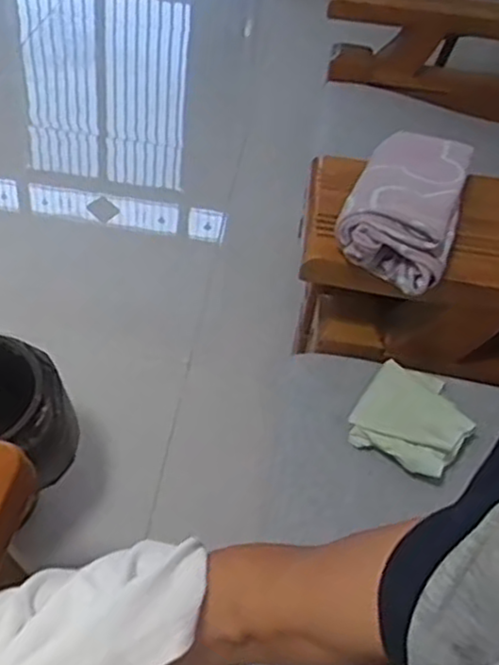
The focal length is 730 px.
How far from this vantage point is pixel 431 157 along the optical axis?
33.22 inches

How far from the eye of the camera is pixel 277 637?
38.7cm

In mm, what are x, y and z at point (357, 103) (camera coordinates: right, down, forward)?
(206, -440, 1407)

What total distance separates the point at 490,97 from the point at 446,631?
1.220 meters

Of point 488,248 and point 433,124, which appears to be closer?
point 488,248

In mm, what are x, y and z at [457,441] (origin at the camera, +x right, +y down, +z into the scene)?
(213, 112, 773)

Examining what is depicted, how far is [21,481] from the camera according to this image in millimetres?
718

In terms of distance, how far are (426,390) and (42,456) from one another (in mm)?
492

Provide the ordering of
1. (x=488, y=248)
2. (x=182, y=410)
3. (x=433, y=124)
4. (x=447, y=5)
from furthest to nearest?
(x=433, y=124) > (x=447, y=5) > (x=182, y=410) > (x=488, y=248)

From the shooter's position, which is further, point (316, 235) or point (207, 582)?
point (316, 235)

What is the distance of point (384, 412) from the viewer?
774 mm

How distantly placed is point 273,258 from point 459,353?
3.661 ft

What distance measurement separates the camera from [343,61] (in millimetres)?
1346

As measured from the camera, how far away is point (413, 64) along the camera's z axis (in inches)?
52.12

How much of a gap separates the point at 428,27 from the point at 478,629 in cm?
118.3

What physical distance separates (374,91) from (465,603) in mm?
1202

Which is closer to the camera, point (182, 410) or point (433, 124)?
point (182, 410)

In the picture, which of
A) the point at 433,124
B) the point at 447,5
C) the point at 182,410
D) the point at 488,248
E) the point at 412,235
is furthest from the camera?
the point at 433,124

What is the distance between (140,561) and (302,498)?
0.372m

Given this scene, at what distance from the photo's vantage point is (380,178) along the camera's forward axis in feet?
2.625

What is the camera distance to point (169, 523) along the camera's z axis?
3.473 ft

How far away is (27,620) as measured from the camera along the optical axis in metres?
0.357

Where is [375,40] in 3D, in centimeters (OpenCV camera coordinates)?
(22.7, -52.7, 131.9)
